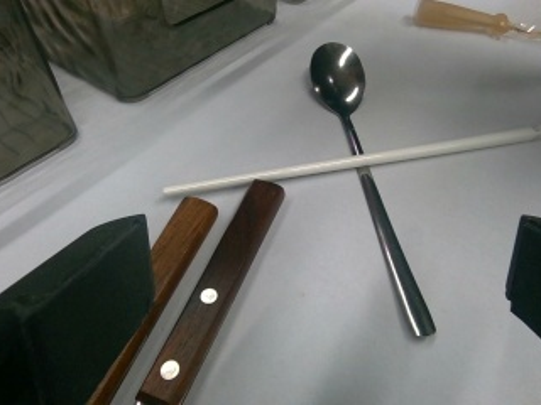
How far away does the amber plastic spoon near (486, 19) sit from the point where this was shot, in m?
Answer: 0.293
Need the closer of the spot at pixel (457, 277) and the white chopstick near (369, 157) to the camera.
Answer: spot at pixel (457, 277)
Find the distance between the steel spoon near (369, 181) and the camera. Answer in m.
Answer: 0.185
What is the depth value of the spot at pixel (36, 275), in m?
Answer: 0.066
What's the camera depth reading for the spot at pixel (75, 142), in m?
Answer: 0.195
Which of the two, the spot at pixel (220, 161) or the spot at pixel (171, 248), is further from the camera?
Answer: spot at pixel (220, 161)
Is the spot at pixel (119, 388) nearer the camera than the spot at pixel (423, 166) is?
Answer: Yes.
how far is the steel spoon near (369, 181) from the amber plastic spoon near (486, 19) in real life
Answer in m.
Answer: 0.222
